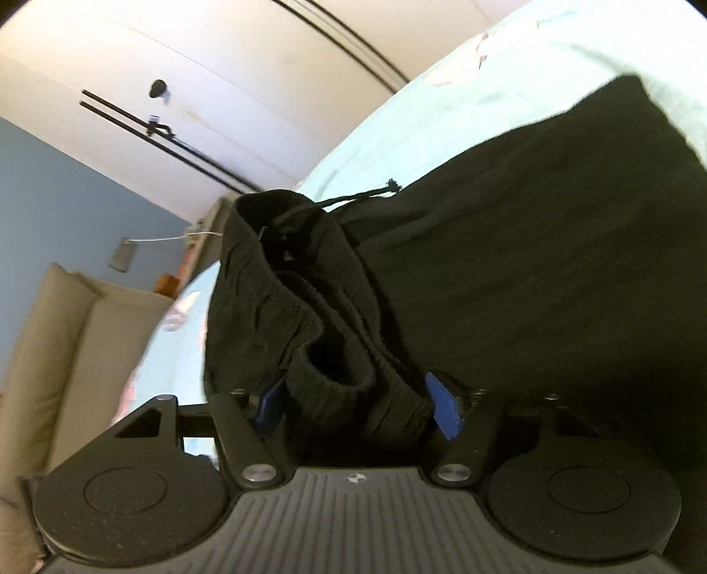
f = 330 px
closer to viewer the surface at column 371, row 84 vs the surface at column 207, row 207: surface at column 371, row 84
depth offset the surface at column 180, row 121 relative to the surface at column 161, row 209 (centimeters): -46
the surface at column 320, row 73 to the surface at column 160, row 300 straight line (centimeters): 105
